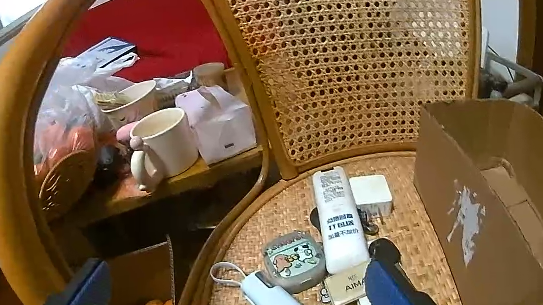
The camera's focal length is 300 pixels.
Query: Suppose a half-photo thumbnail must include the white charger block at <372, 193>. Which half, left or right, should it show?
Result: right
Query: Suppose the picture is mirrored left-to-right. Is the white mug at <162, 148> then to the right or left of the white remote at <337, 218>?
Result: right
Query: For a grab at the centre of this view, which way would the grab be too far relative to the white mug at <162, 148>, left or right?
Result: right
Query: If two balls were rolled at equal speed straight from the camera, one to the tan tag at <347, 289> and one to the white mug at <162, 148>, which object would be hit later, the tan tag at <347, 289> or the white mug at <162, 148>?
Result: the white mug
